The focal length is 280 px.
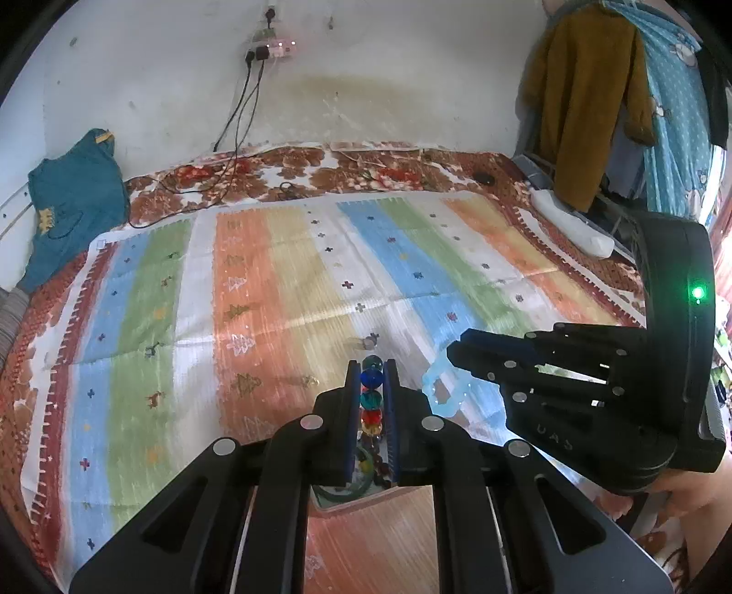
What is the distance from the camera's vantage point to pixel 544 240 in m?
0.783

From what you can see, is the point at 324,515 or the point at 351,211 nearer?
the point at 324,515

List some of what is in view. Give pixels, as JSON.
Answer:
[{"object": "multicoloured bead bracelet", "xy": [372, 392]}, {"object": "pale blue bracelet", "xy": [441, 389]}]

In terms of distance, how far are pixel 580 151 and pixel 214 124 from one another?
1326mm

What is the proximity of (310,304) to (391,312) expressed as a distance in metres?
0.130

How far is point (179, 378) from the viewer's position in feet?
0.999

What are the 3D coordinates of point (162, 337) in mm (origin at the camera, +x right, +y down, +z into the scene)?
(-320, 55, 341)

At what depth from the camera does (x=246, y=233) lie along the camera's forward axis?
0.563 meters

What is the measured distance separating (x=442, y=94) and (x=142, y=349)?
4.097 feet

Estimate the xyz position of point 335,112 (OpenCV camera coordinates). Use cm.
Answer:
(-12.9, -68.0, 84.0)

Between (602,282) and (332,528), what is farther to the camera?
(602,282)

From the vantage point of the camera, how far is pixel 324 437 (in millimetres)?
74

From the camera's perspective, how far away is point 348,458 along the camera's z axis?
67mm

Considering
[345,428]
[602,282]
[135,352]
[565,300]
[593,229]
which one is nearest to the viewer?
[345,428]

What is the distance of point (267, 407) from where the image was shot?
307mm

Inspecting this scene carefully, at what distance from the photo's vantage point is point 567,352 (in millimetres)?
137

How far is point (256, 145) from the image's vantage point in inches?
32.62

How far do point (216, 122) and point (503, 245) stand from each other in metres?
1.001
